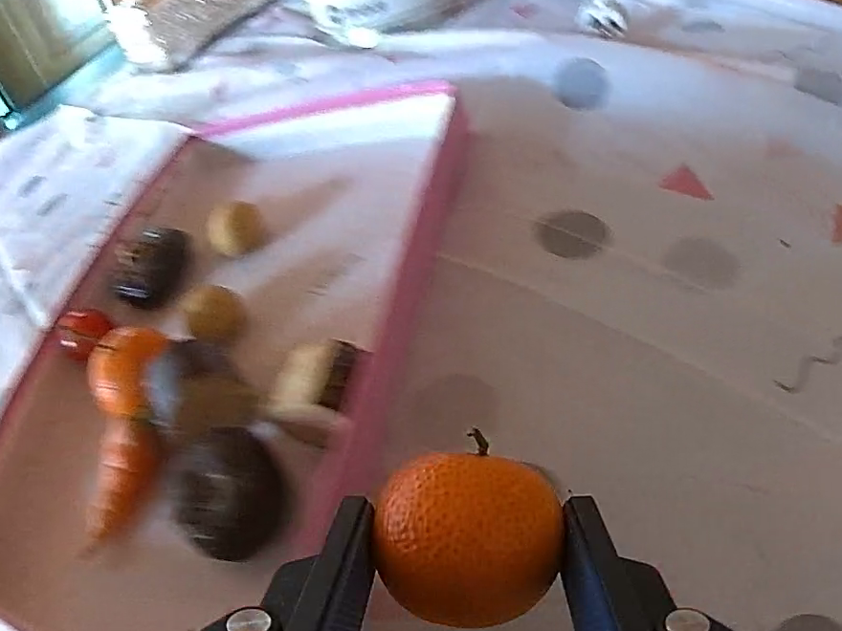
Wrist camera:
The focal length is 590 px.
Would the left-right distance between the carrot and the smaller orange seen at (465,531) start shrinking if the carrot rolled toward the left of the picture?

no

Which of the two gets the larger horizontal pixel coordinate, the carrot or the smaller orange seen at (465,531)?

the smaller orange

If this scene were split into depth-ordered layers for compositing, would the layer for the smaller orange seen at (465,531) sit above the layer for the carrot?

yes

Does the smaller orange seen at (465,531) fail to be nearer the camera than the carrot?

no

